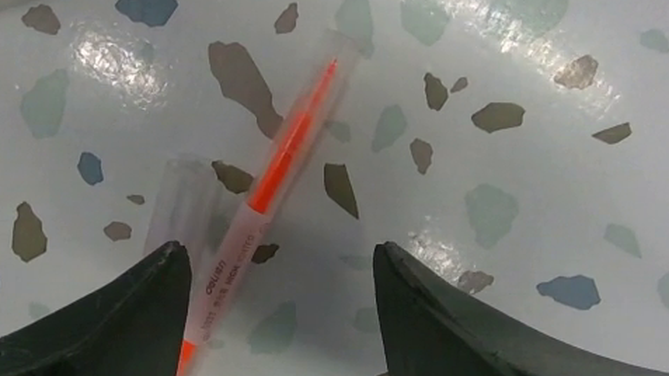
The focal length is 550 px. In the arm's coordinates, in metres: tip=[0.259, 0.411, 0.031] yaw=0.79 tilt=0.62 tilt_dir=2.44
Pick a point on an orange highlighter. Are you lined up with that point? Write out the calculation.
Orange highlighter: pixel (212, 296)
Where the gripper would land, going straight down: (283, 235)
Gap right in the picture ≈ -0.020 m
Gap up in the picture ≈ -0.017 m
Picture right, in the arm's axes = (cos(yaw), sin(yaw)) = (cos(0.79), sin(0.79)) = (0.704, 0.710)
Picture up, in the arm's axes = (-sin(yaw), cos(yaw)) = (-0.710, 0.704)
Move = gap right × picture right + gap up × picture up = -0.020 × (0.704, 0.710) + (-0.017) × (-0.710, 0.704) = (-0.002, -0.026) m
New position = tip + move = (0.259, 0.411) + (-0.002, -0.026) = (0.257, 0.385) m
Length of the move = √((-0.002)² + (-0.026)²) = 0.026 m
Lined up (within 0.02 m)? 0.026 ≥ 0.02, so no
